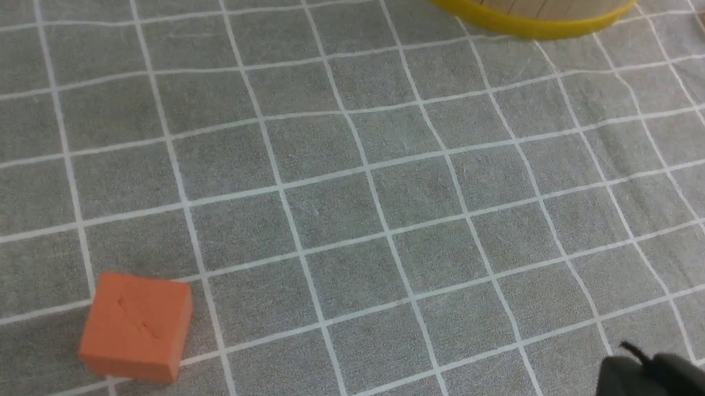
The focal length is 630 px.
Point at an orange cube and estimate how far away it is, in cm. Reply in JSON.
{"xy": [136, 326], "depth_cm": 25.8}
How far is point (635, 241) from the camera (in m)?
0.384
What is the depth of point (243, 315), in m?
0.306
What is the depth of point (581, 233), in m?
0.376
